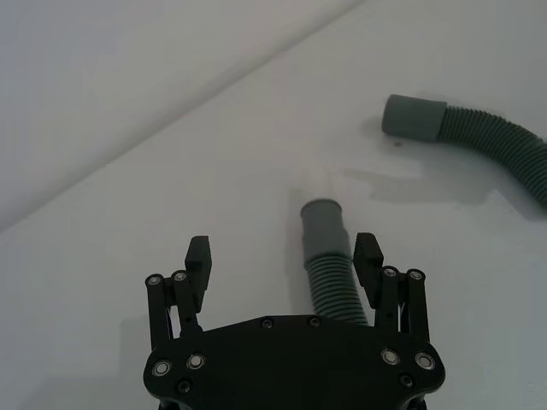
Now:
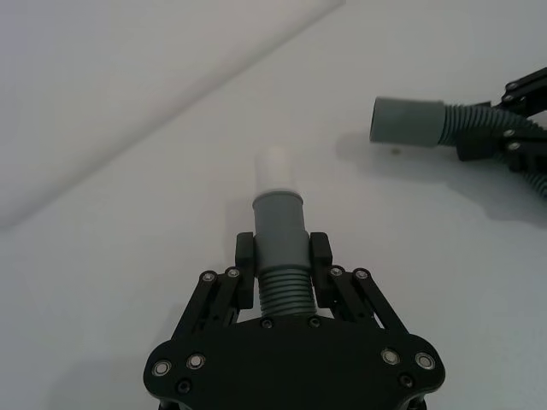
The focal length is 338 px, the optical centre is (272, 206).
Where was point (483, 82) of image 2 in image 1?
[471, 98]
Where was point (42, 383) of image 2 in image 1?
[110, 339]
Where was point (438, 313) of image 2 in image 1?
[437, 283]
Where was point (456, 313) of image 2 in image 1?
[452, 283]
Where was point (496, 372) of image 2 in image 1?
[484, 329]
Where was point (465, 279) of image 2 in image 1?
[458, 257]
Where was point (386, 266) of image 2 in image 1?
[393, 247]
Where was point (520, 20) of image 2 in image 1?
[502, 46]
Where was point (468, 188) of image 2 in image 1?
[460, 185]
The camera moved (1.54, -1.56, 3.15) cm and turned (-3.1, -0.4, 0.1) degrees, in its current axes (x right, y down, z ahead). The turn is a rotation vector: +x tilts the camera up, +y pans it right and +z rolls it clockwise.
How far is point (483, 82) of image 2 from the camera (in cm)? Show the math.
Match in image 1: (471, 98)
Lens distortion: small
Without the rotation = (471, 98) rotated by (3.1, 0.4, -0.1) degrees = (478, 77)
Parallax in x = 478 - 483 = -5 px, too small to triangulate
Estimated depth: about 23.4 cm
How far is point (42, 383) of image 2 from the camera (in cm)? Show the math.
Match in image 1: (110, 339)
Lens distortion: small
Without the rotation = (110, 339) rotated by (3.1, 0.4, -0.1) degrees = (116, 318)
Parallax in x = 116 - 42 = 74 px
Pixels from centre = 116 - 272 = -156 px
Depth = (focal length * move right - pixels from centre * move ahead) / parallax = (338 * 1.54 - (-156) * 3.15) / 74 = (520.52 - (-491.4)) / 74 = 1011.92 / 74 = 13.7 cm
